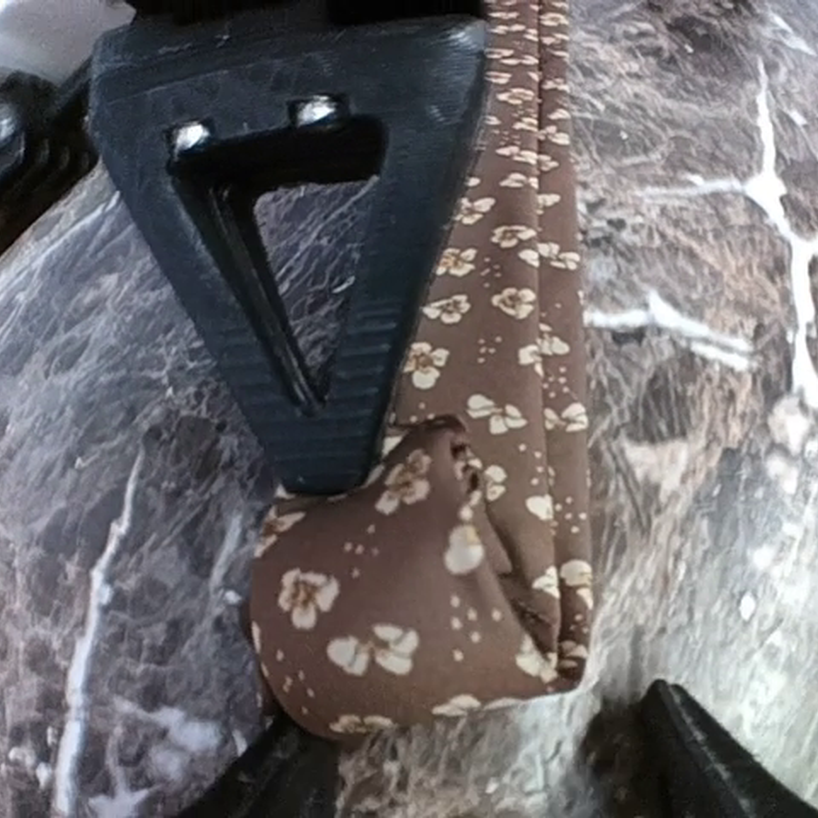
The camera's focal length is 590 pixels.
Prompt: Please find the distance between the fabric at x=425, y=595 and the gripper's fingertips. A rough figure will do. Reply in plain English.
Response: Estimated at 0.04 m.

